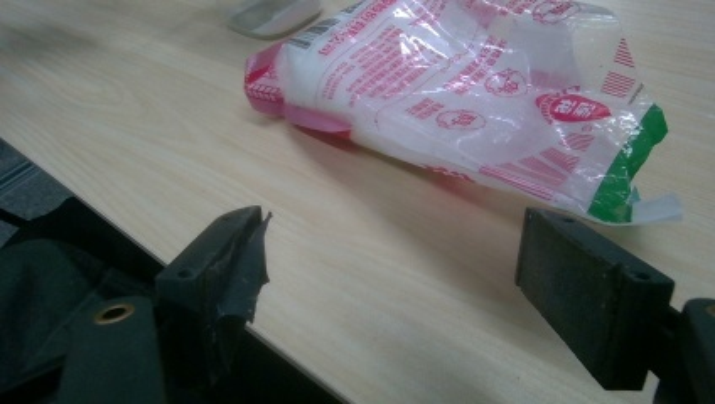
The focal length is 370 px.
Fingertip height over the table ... 51 mm
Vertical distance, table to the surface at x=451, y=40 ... 48 mm
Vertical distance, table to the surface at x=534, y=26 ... 55 mm
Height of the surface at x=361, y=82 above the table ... 41 mm
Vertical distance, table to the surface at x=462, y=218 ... 0 mm
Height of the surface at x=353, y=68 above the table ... 42 mm
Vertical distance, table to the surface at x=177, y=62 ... 0 mm
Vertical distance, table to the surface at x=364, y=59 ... 42 mm
